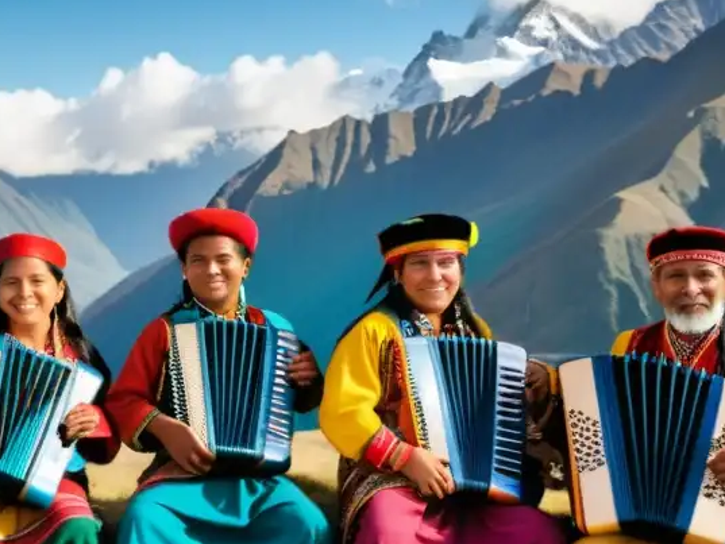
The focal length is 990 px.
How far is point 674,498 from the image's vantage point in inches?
169

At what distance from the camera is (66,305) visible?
16.5ft

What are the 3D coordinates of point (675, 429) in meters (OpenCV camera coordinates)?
(1.28, 0.66, 4.29)

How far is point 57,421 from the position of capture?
14.5 feet

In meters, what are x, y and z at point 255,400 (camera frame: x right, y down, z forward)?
(-0.51, 0.61, 4.69)

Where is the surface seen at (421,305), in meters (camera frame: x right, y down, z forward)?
(0.29, 0.17, 5.00)

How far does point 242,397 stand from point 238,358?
19cm

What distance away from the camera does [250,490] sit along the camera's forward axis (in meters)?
4.66

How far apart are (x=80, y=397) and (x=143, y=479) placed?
1.85ft

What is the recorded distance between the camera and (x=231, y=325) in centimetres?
473

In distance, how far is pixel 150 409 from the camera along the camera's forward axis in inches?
187

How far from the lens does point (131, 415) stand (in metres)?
4.76

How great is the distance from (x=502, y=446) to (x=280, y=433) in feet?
3.37

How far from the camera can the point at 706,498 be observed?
4255mm

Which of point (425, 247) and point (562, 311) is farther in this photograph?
point (562, 311)

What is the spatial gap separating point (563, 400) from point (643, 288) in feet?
231

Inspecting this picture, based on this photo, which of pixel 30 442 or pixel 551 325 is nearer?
pixel 30 442

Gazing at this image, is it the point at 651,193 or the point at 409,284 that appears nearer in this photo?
the point at 409,284

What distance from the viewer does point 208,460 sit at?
461 centimetres

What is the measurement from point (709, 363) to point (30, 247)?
3.30m

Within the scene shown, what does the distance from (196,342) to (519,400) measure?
5.01ft
